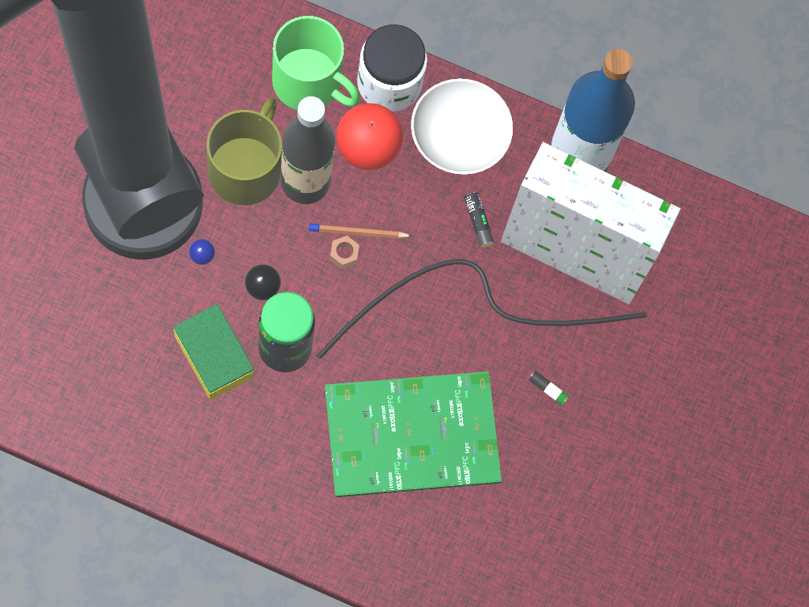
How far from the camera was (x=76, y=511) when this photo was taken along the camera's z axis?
10.870 ft

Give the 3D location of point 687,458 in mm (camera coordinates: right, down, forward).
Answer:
(333, 182, 2527)

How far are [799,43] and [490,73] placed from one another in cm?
53.1

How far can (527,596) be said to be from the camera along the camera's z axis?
2466mm

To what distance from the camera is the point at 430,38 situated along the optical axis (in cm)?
358.4

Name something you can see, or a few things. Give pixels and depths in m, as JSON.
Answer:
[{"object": "mug", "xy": [245, 155], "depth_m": 2.593}, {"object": "ball", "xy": [201, 251], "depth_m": 2.526}]

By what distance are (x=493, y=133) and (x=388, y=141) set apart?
148 mm

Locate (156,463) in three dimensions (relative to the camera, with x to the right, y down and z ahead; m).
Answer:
(-0.286, 0.185, 2.480)

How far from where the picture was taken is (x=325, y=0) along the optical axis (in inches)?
141.36

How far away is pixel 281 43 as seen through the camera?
258.4 cm

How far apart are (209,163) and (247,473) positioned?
36.5 centimetres

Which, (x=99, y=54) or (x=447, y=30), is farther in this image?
(x=447, y=30)

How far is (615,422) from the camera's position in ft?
8.31

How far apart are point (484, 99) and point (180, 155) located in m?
0.40

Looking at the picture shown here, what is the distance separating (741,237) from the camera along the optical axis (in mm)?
2612

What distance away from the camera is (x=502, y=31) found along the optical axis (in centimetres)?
359.7

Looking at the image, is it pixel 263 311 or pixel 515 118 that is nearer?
pixel 263 311

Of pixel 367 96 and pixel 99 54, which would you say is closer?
pixel 99 54
